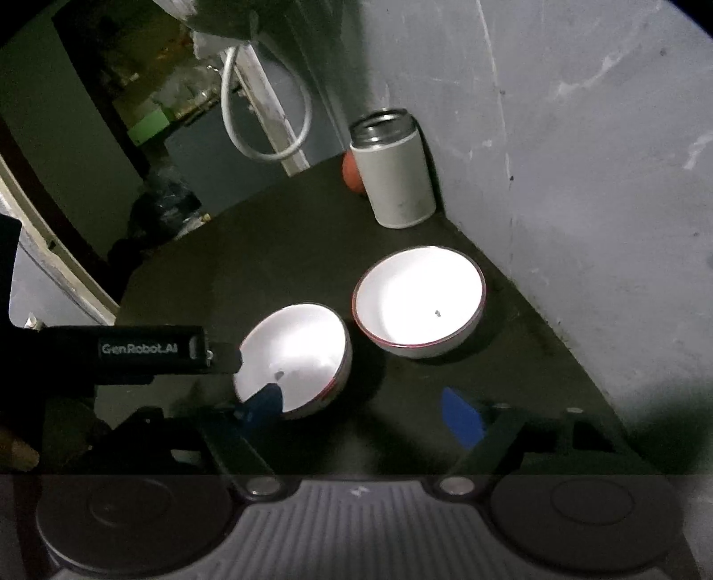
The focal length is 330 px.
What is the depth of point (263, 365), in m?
0.233
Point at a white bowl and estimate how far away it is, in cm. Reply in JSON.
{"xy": [419, 303], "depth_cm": 23.0}
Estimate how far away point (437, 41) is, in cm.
15.5
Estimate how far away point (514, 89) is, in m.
0.125
